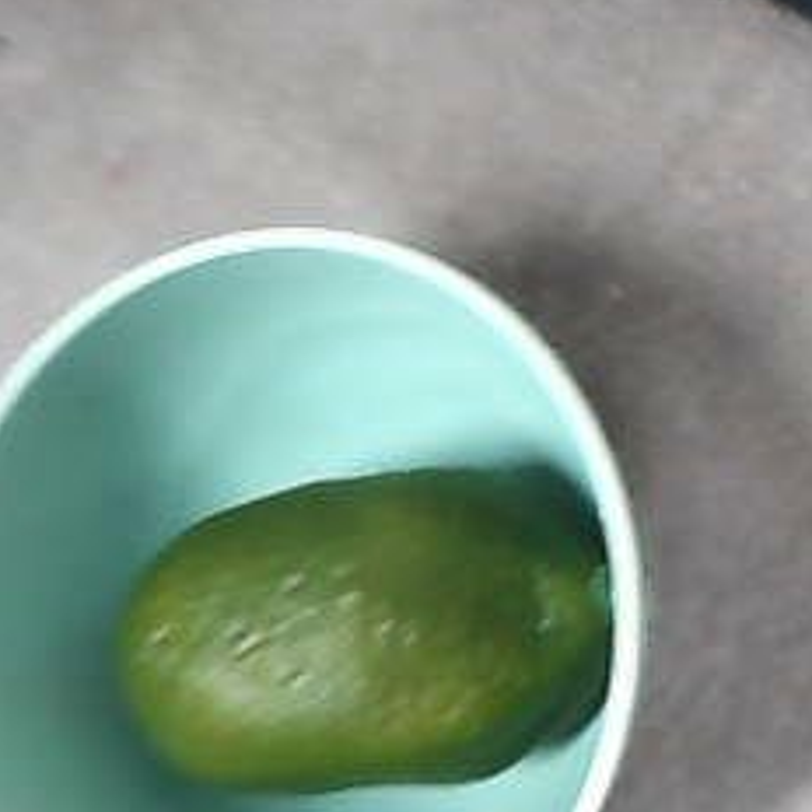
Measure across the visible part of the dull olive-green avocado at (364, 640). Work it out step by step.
Physical size ≈ 4.6 cm
Edge pixels: (353, 482), (375, 782)
Size in pixels = √((375 - 353)² + (782 - 482)²) = 301 px
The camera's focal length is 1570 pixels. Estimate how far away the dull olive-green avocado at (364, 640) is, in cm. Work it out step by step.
Depth = focal length · physical size / size in pixels = 1570 · 4.6 / 301 = 24.0 cm
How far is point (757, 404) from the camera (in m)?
0.266
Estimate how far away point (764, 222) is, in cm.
26.9
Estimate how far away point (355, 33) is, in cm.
30.3
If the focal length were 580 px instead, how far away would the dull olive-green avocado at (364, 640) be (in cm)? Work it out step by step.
Depth = focal length · physical size / size in pixels = 580 · 4.6 / 301 = 8.9 cm
